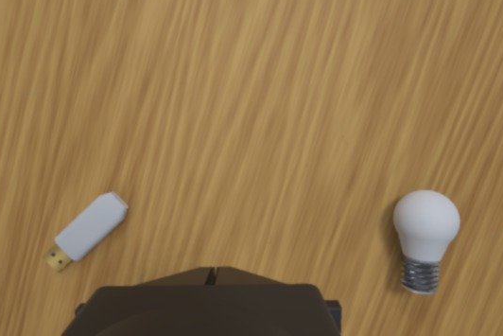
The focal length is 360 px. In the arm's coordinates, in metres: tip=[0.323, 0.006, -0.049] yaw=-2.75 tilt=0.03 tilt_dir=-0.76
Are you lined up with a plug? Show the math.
Plug: pixel (86, 230)
Spot straight below the gripper: (218, 257)
Offset right in the picture ≈ -0.068 m
Offset up in the picture ≈ 0.018 m
Picture right, in the arm's axes = (cos(yaw), sin(yaw)) = (cos(-2.75), sin(-2.75)) = (-0.924, -0.382)
Picture up, in the arm's axes = (-sin(yaw), cos(yaw)) = (0.382, -0.924)
Move = offset right × picture right + offset up × picture up = -0.068 × (-0.924, -0.382) + 0.018 × (0.382, -0.924) = (0.070, 0.009) m
Goal = tip + move = (0.323, 0.006) + (0.070, 0.009) = (0.393, 0.015) m
Length of the move = √(0.070² + 0.009²) = 0.071 m
Lined up (within 0.02 m)? 0.071 ≥ 0.02, so no
